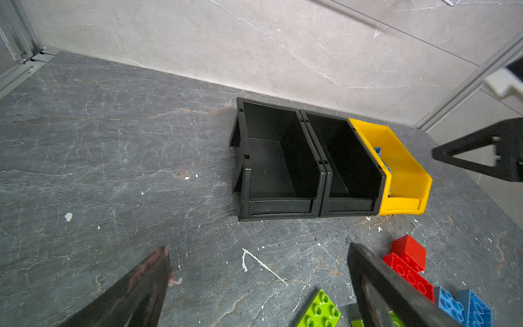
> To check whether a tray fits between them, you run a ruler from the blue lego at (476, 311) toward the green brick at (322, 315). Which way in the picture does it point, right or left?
left
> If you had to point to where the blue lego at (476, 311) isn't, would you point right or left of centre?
left
